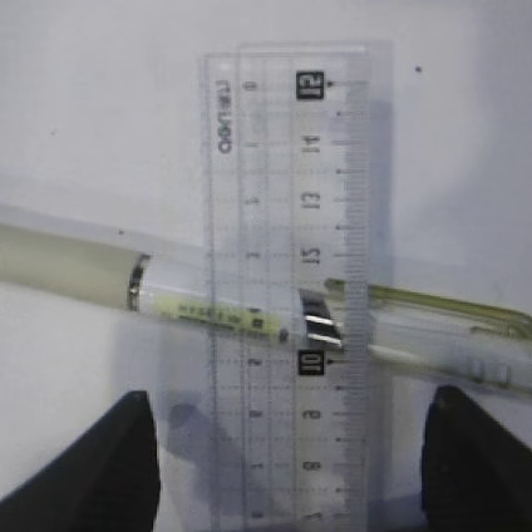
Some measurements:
Is the gap between the fingertips and the pen smaller than 20 mm?
no
